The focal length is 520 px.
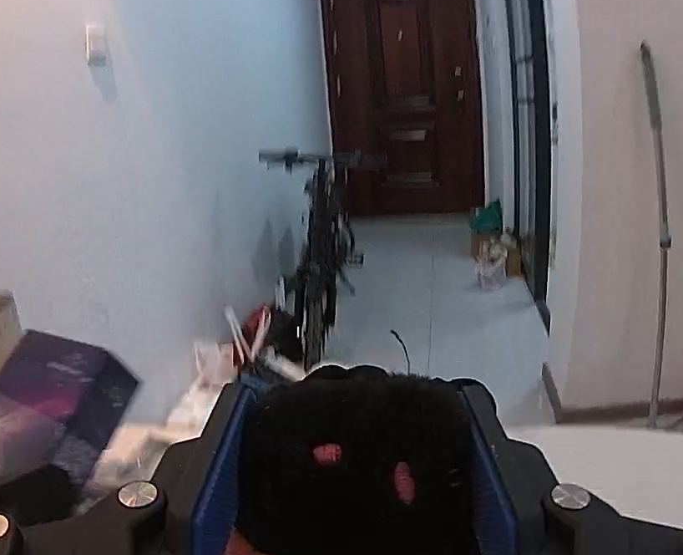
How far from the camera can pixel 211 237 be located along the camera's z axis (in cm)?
192.8

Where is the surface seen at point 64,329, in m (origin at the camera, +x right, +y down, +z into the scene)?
(-0.658, 0.127, 1.092)

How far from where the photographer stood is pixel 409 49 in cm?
370.5

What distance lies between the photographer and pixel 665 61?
111.8 cm

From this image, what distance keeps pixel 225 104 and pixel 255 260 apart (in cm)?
74.3

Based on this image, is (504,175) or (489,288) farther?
(504,175)

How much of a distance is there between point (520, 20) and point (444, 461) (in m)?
2.765

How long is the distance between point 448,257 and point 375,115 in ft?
4.596

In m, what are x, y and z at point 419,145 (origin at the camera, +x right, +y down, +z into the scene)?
(0.619, -1.048, 3.952)

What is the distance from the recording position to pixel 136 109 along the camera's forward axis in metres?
1.389

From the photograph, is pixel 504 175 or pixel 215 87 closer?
pixel 215 87

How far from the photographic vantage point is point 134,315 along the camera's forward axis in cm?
140.0

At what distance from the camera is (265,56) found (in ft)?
8.248

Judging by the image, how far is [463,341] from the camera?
2.221 m

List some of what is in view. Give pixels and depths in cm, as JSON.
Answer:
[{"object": "bicycle", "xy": [321, 242], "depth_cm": 245.6}, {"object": "black plush toy", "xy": [358, 476], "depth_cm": 9.7}]

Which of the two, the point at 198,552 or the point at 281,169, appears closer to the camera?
the point at 198,552

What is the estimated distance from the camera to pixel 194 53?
172.9cm

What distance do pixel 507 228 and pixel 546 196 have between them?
2.720ft
